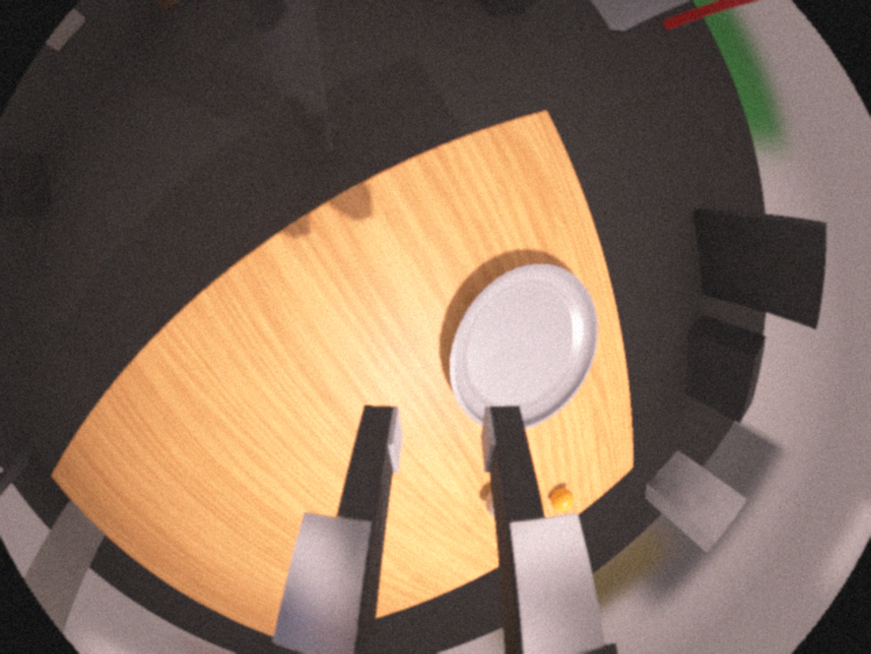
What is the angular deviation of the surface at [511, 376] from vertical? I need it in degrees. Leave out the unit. 90
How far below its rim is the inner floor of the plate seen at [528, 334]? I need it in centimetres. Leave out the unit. 2.0
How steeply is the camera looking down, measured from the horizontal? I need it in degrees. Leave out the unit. 68
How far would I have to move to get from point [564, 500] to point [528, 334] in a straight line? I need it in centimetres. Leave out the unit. 32.7
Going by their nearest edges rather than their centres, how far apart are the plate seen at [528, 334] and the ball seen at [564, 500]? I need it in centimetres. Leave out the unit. 20.1
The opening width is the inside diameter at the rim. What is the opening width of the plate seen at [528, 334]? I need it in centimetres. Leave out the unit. 19.6
